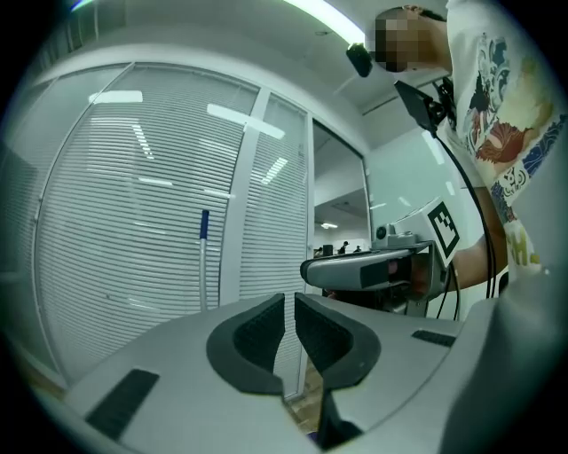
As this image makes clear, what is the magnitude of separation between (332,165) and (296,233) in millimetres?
2400

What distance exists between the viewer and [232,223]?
0.610 meters

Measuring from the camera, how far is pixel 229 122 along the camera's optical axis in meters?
0.658

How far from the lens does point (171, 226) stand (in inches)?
18.81

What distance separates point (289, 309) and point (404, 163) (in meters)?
1.703

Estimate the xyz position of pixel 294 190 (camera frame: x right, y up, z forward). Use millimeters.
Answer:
(42, 237, 832)

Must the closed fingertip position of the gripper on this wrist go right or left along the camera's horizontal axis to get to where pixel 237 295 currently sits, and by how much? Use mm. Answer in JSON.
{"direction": "left", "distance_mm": 245}

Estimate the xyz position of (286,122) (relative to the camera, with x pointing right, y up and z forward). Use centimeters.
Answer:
(-1.1, 81.8, 88.7)

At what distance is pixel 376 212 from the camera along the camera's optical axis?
4.358 ft

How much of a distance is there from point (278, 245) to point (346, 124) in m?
1.763

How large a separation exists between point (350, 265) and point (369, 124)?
112.81 inches

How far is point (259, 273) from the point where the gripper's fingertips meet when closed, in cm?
59.2

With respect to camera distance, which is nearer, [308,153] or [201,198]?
[201,198]

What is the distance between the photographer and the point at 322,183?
2774 millimetres

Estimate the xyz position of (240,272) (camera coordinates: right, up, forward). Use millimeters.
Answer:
(-225, -220, 607)

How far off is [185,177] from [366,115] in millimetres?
2980

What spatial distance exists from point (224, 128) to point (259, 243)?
2.333 feet

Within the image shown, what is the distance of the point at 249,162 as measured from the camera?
69.0 centimetres

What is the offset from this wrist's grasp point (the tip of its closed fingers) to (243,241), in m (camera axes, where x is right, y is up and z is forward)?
(-0.224, -0.017, 0.526)

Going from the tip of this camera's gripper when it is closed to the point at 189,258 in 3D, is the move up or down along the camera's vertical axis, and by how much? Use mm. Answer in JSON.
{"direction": "down", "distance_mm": 84}

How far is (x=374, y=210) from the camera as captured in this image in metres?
1.348

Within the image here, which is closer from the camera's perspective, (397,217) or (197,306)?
(197,306)

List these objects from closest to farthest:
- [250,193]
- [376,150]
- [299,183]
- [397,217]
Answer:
[250,193], [299,183], [397,217], [376,150]

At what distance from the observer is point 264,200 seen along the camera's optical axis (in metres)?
0.723

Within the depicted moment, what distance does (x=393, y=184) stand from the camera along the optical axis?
3.835 ft

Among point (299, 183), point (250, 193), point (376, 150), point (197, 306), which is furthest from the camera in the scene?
point (376, 150)
